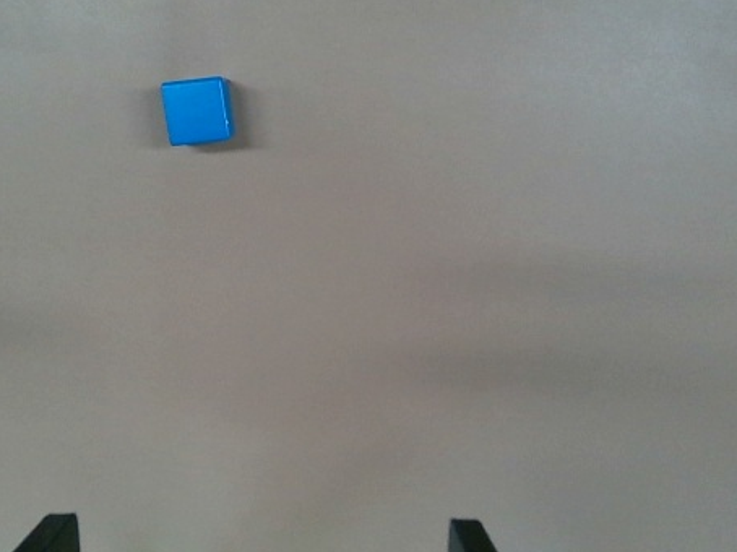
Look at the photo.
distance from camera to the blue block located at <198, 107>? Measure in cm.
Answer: 50.4 centimeters.
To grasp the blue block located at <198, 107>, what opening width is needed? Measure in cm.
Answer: 5.4 centimeters.
